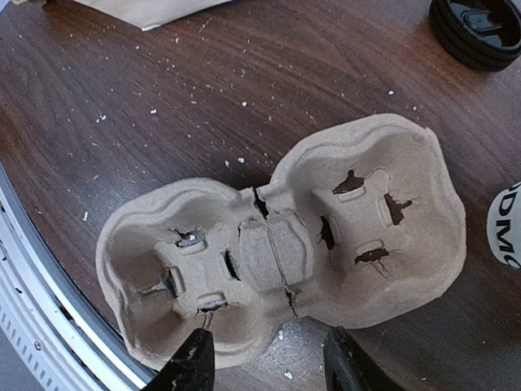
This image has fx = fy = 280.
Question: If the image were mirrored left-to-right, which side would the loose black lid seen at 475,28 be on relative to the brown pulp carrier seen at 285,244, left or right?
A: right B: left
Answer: B

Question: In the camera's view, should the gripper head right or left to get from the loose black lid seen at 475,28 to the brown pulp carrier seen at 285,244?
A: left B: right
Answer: A

